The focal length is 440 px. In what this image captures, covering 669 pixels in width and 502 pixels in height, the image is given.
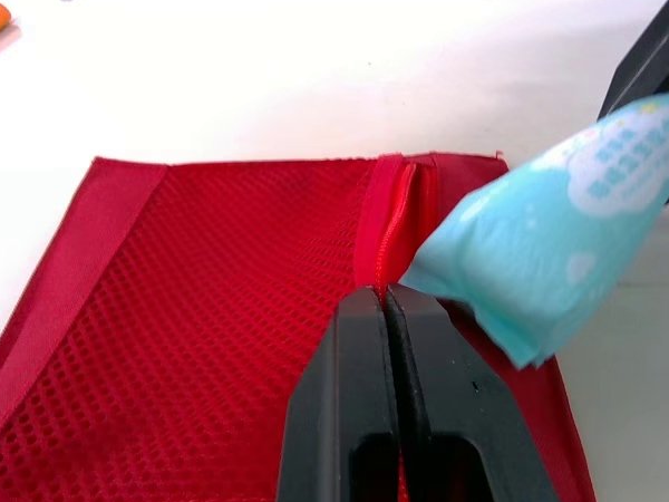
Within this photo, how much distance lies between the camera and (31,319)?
0.147 meters

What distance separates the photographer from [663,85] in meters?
0.116

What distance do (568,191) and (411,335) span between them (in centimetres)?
5.9

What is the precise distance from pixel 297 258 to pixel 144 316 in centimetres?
5.1

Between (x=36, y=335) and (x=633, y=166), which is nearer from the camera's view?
(x=633, y=166)

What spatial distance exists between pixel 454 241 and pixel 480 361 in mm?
45

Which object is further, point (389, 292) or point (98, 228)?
point (98, 228)

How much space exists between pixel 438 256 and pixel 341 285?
1.12 inches

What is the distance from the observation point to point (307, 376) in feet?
0.222

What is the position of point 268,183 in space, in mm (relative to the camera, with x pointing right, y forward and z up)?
(-24, 162, 25)

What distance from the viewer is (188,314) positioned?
134 mm

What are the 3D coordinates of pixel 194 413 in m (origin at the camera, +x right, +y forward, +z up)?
(-0.035, 0.109, -0.041)

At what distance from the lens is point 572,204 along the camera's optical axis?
99 millimetres

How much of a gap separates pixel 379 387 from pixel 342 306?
0.077 ft

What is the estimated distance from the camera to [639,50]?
12.4 centimetres

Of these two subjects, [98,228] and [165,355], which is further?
[98,228]

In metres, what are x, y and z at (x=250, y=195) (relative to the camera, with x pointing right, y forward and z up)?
(-0.031, 0.162, 0.020)

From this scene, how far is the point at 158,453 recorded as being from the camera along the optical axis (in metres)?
0.104

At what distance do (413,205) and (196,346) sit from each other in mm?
73

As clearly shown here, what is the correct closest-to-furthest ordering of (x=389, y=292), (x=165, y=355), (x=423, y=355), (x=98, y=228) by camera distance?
(x=423, y=355) → (x=389, y=292) → (x=165, y=355) → (x=98, y=228)

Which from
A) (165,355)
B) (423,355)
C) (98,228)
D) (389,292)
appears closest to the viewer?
(423,355)

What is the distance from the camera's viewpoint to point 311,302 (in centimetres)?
12.3

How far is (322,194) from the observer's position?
0.153 metres
